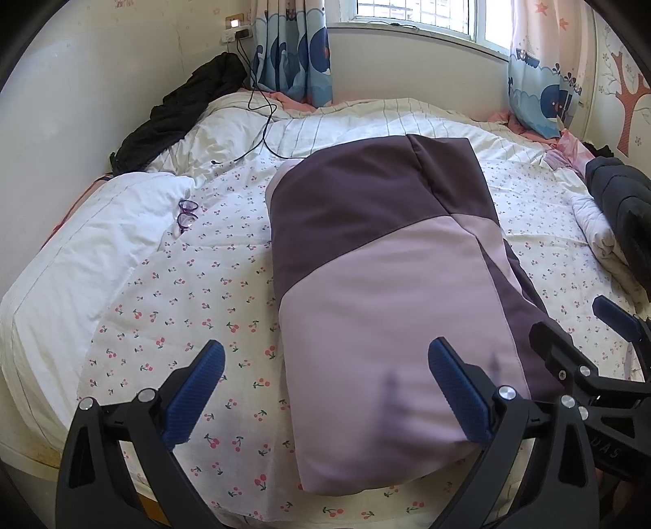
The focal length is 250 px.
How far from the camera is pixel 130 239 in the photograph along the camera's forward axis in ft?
1.173

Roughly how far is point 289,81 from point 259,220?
0.769 m

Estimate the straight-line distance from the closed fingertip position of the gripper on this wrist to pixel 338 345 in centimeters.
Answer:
4.0

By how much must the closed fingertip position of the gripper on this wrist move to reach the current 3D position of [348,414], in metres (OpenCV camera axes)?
(0.015, 0.055, 0.011)

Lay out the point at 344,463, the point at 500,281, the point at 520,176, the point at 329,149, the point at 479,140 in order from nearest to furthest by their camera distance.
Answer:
the point at 344,463
the point at 500,281
the point at 329,149
the point at 520,176
the point at 479,140

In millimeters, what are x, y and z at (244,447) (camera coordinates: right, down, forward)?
(-84, 178, 202)

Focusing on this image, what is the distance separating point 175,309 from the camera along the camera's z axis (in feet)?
1.048

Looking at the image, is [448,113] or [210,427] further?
[448,113]

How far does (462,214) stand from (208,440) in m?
0.341

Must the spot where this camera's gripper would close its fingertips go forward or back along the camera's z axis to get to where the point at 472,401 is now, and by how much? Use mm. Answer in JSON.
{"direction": "back", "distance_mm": 64}

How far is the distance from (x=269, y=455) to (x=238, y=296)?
22.1 cm

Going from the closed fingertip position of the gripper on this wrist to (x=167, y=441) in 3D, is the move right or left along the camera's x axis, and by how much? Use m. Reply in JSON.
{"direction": "left", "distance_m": 0.048}

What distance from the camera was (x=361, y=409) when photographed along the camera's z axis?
0.140 metres

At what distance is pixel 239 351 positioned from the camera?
28.6cm

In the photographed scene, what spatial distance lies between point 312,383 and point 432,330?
90 millimetres

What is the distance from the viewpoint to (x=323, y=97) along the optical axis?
0.841 metres

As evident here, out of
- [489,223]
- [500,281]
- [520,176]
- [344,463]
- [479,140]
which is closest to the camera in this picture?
[344,463]

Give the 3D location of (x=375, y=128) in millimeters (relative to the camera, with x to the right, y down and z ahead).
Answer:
(158, -465, 697)

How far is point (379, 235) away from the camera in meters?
0.195

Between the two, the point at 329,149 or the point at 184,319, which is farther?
the point at 184,319

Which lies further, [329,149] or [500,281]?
[329,149]

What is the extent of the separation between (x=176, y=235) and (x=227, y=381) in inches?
13.20

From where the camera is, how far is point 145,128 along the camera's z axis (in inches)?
21.34

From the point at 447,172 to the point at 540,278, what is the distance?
0.315 m

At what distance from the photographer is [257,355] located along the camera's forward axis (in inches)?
11.14

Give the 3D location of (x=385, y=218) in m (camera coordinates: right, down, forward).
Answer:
(0.049, -0.045, 0.200)

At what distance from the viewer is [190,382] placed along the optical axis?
3.05 inches
